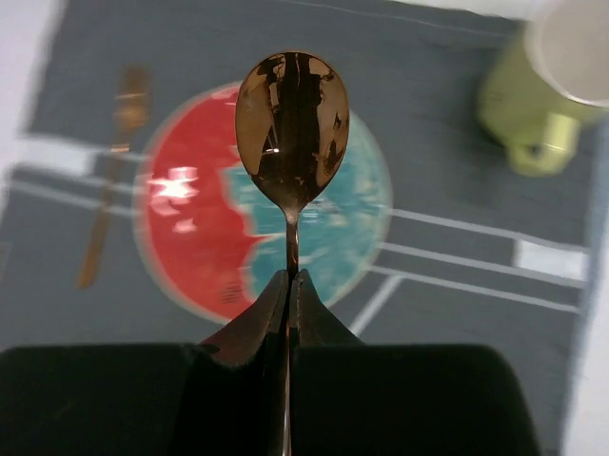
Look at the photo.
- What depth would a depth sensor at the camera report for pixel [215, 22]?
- It's about 359 millimetres away.
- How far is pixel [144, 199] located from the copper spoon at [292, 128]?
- 249 millimetres
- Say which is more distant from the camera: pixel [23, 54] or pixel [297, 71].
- Farther: pixel [23, 54]
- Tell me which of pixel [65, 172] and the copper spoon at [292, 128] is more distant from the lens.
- That would be pixel [65, 172].
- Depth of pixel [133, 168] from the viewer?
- The depth is 347 millimetres.
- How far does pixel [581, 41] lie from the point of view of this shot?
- It's about 240 millimetres away.
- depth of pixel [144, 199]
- It's roughly 332 millimetres from the lens.
